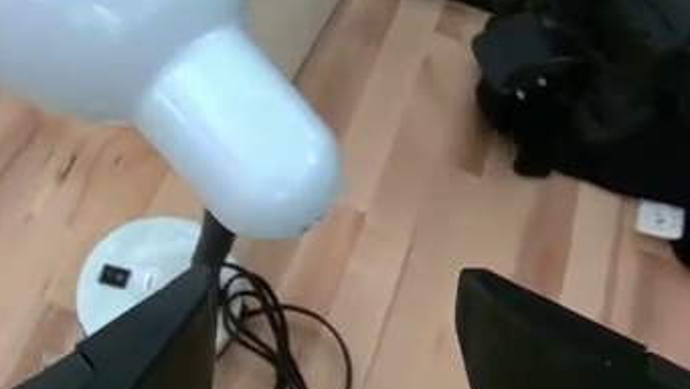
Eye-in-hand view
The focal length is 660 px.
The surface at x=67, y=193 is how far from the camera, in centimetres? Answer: The camera is 55.1 cm from the surface at x=67, y=193.
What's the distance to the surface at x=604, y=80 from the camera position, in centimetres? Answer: The camera is 49.5 cm from the surface at x=604, y=80.
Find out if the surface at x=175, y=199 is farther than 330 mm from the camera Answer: Yes
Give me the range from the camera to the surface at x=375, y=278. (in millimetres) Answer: It's roughly 561 mm from the lens.
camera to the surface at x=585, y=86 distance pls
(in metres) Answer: Looks like 0.537 m.
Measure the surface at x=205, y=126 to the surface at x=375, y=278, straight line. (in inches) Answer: ~13.8 in
